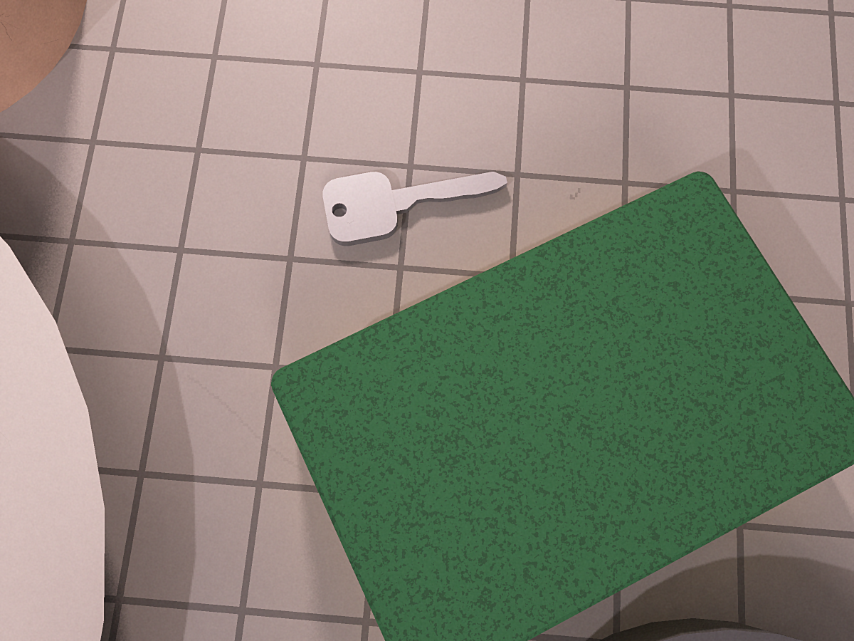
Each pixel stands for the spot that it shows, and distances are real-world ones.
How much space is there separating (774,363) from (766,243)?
2.01 inches

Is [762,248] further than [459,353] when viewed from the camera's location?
Yes

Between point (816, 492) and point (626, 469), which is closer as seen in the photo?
point (626, 469)

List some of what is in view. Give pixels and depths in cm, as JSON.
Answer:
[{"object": "key", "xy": [385, 204], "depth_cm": 21.1}]

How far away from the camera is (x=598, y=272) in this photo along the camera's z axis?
0.18m

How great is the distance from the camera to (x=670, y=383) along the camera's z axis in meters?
0.17

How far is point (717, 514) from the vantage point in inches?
6.51

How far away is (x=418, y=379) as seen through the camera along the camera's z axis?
0.17 metres

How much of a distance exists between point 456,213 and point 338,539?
9.0 cm

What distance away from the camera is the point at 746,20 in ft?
0.76

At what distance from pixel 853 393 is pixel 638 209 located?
0.08 meters

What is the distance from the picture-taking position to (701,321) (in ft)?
0.58

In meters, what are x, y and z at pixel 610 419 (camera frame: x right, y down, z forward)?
(0.040, 0.021, 0.170)

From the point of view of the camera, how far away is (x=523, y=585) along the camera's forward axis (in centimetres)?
16.2

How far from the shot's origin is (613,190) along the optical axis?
0.709 ft

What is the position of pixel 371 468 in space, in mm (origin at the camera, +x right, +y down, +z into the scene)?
(-12, 31, 168)
